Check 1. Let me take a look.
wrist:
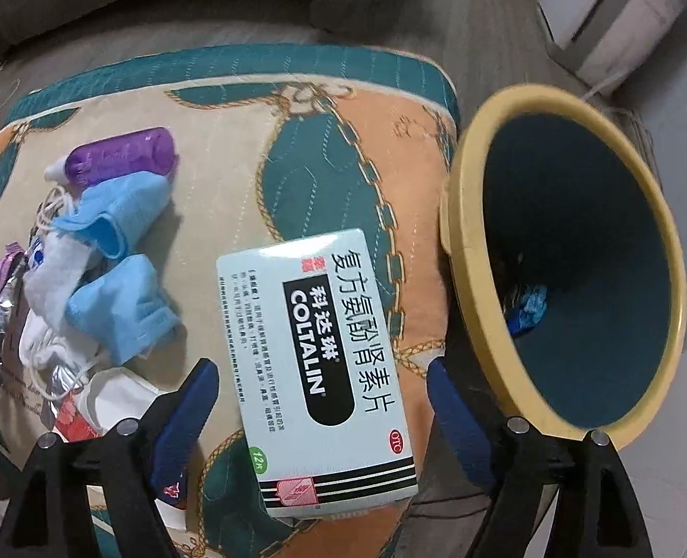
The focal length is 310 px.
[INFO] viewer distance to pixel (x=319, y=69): 18 cm
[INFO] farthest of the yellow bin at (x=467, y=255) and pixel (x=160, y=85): pixel (x=160, y=85)
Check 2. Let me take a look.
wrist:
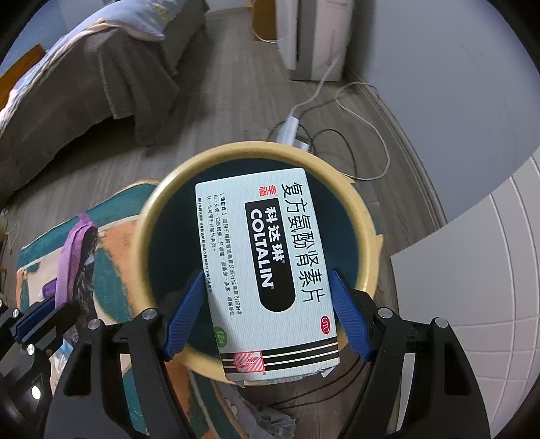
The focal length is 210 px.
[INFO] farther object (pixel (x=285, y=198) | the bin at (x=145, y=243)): the bin at (x=145, y=243)
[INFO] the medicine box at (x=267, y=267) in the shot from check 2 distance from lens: 11 cm
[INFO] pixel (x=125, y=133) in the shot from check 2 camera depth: 66 cm
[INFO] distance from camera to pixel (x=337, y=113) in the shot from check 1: 17 cm
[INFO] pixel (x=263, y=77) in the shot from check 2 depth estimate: 74 cm
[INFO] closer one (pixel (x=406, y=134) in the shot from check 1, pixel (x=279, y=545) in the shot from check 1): pixel (x=279, y=545) in the shot from check 1
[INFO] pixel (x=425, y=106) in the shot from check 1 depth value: 18 cm
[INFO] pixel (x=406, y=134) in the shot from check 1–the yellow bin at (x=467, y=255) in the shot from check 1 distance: 9 cm
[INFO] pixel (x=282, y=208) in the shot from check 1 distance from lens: 16 cm
